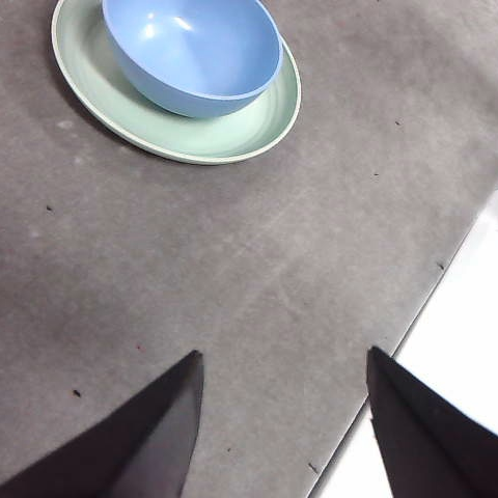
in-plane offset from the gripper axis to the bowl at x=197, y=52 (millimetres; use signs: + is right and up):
-80, +88
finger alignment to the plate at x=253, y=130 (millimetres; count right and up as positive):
-30, +25
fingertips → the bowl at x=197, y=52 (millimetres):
367
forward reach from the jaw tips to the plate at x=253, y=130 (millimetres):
315
